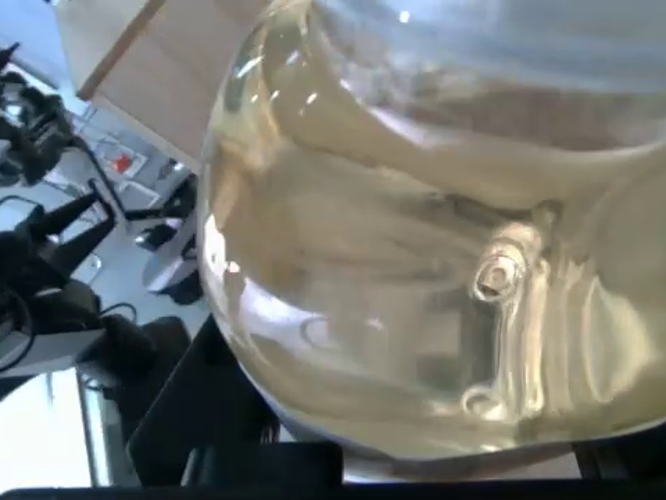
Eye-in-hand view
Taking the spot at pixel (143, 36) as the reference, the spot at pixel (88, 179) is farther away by 104.8 centimetres.
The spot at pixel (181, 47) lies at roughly 73.6 centimetres from the camera.
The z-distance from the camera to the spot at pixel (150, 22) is 70.4 centimetres.
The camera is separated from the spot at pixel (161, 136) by 78.3 centimetres.
